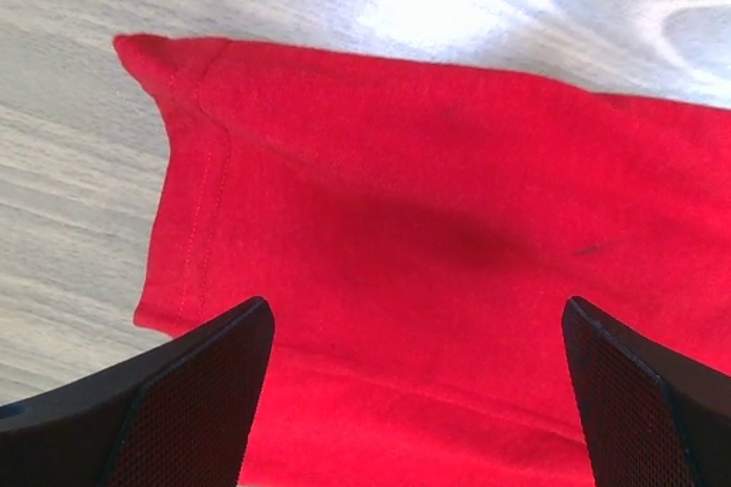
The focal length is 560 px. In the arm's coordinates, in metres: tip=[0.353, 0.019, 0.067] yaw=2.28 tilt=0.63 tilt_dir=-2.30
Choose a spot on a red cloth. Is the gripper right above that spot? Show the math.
Red cloth: at (415, 211)
Going straight down, the gripper lands at: (433, 257)
Gap right in the picture ≈ -0.005 m
Gap up in the picture ≈ 0.017 m
Picture right, in the arm's axes = (cos(yaw), sin(yaw)) = (cos(2.28), sin(2.28)) = (-0.651, 0.759)
Picture up, in the arm's axes = (-sin(yaw), cos(yaw)) = (-0.759, -0.651)
Move = gap right * picture right + gap up * picture up = -0.005 * (-0.651, 0.759) + 0.017 * (-0.759, -0.651) = (-0.010, -0.015) m
Goal = tip + move = (0.353, 0.019) + (-0.010, -0.015) = (0.343, 0.004) m
Length of the move = sqrt((-0.010)^2 + (-0.015)^2) = 0.018 m
Lined up (within 0.02 m)? 0.018 < 0.02, so yes
